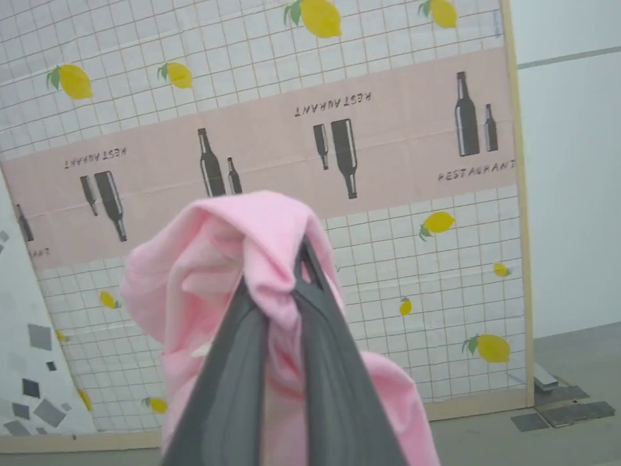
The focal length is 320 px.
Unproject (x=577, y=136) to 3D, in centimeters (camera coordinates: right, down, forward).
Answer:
(73.1, -26.5, 92.4)

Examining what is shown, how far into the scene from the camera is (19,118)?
0.667 m

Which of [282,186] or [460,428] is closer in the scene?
[282,186]

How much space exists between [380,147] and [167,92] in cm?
50.8

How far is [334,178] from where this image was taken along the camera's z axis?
2.466 ft

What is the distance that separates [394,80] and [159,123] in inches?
21.46

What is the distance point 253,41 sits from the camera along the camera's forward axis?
26.26 inches

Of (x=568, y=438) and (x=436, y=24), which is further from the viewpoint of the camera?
(x=568, y=438)

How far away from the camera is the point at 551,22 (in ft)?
2.830

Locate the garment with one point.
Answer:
[220, 259]

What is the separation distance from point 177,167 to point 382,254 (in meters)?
0.541

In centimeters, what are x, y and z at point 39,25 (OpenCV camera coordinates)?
(-63.0, -48.6, 62.1)

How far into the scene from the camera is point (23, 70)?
0.642 m

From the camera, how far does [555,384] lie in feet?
2.938

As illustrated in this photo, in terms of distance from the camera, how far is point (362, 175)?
2.470 feet

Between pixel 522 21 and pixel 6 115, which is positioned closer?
pixel 6 115

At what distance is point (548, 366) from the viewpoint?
105.0cm

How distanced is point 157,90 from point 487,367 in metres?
1.075
